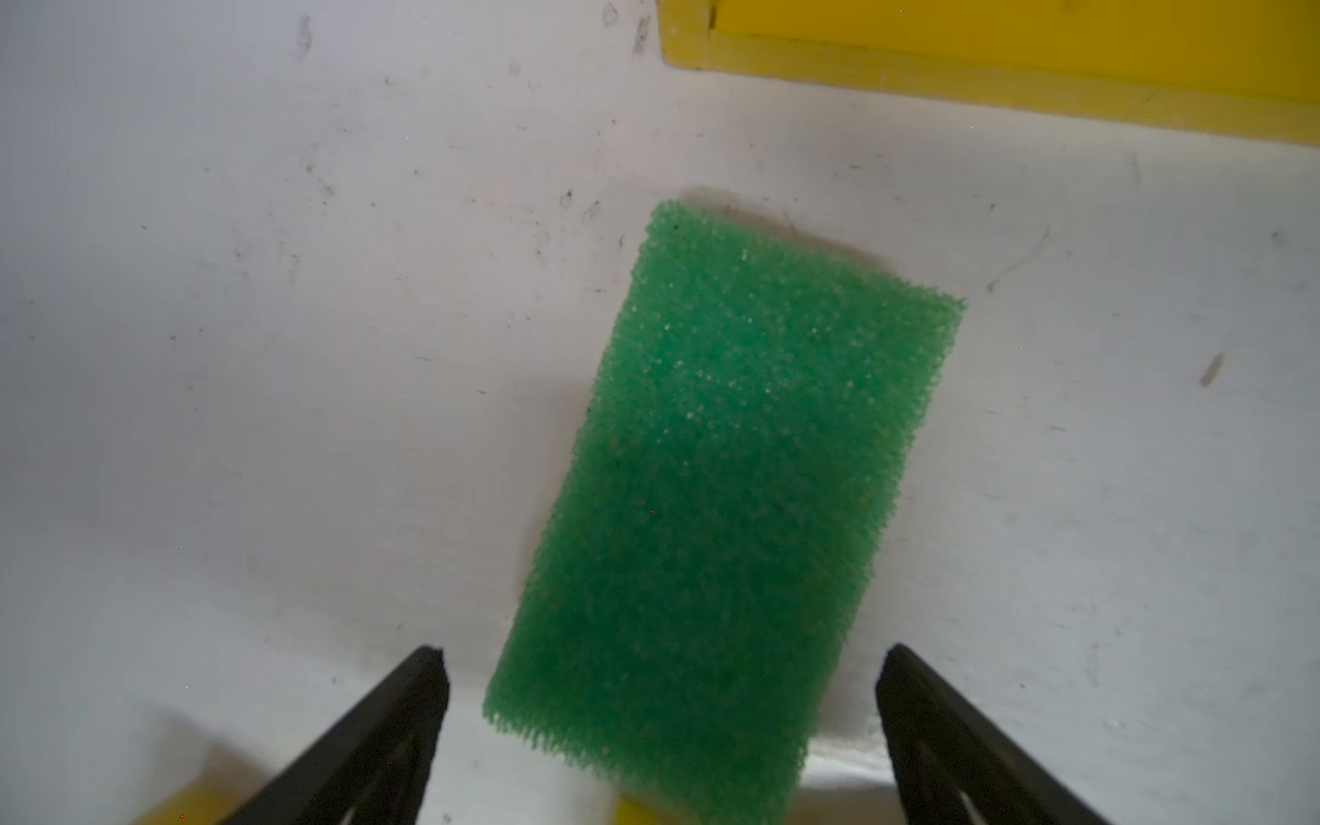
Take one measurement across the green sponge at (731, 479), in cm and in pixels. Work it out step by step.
Physical span ~ 11.2 cm
Opposite edges: (625, 786), (811, 251)
Apparent span = sqrt((811 - 625)**2 + (786 - 251)**2) = 566 px
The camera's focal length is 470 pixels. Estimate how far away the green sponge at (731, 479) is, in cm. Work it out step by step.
Distance = focal length * physical span / apparent span = 470 * 11.2 / 566 = 9.3 cm
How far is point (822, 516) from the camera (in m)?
0.096
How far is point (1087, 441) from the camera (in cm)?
10.8
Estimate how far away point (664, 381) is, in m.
0.099
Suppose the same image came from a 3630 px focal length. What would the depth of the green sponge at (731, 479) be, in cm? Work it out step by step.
Distance = focal length * physical span / apparent span = 3630 * 11.2 / 566 = 71.8 cm
